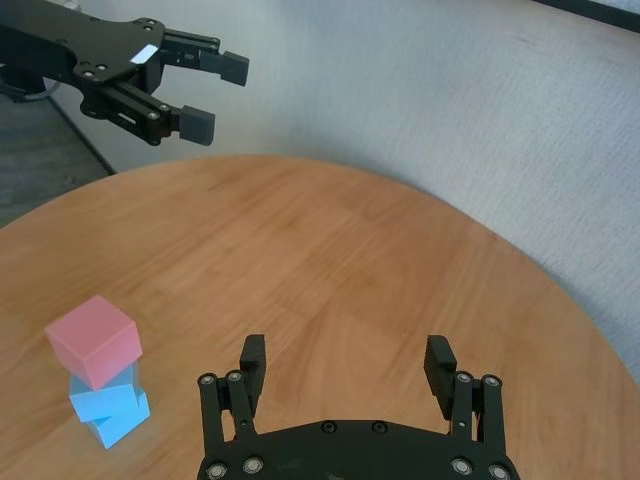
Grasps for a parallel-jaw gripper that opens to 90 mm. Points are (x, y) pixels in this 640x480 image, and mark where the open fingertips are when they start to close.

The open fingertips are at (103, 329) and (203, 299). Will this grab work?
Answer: No

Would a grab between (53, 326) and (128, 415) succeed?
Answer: Yes

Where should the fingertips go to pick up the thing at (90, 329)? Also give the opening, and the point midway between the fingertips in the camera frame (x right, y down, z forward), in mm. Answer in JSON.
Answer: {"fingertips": [[41, 392], [160, 343]], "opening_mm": 60, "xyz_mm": [-117, 68, 214]}

